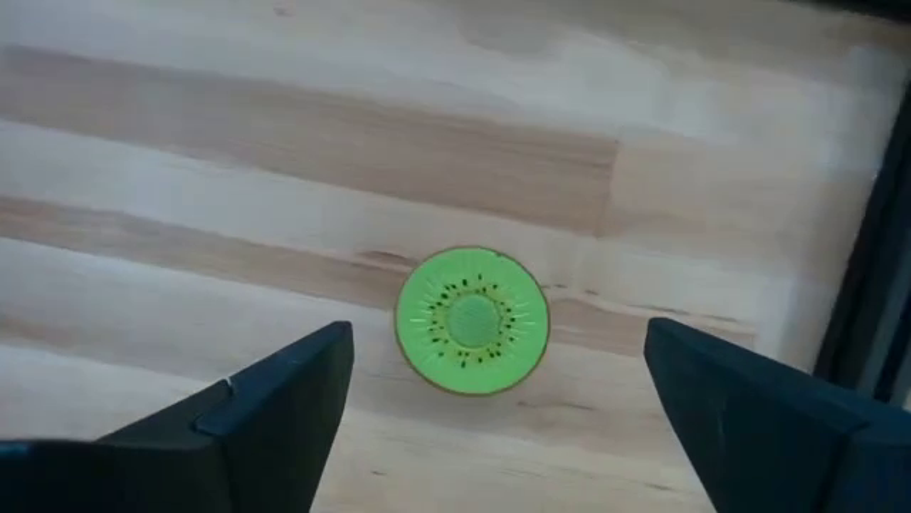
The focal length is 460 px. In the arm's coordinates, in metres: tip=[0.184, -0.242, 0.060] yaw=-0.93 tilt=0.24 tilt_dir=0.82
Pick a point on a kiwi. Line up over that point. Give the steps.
Kiwi: at (473, 319)
Spot straight below the gripper: (502, 299)
Offset right in the image: about -0.010 m
Offset up in the image: about -0.006 m
Image right, in the arm's axes = (cos(yaw), sin(yaw)) = (cos(-0.93), sin(-0.93)) = (0.598, -0.802)
Image up, in the arm's axes = (-sin(yaw), cos(yaw)) = (0.802, 0.598)
Move = offset right * image right + offset up * image up = -0.010 * (0.598, -0.802) + (-0.006) * (0.802, 0.598) = (-0.011, 0.004) m
Target = tip + move = (0.184, -0.242) + (-0.011, 0.004) = (0.173, -0.238) m
Length of the move = sqrt((-0.011)^2 + 0.004^2) = 0.012 m
Lined up to begin with (within 0.02 m)? 0.012 < 0.02, so yes
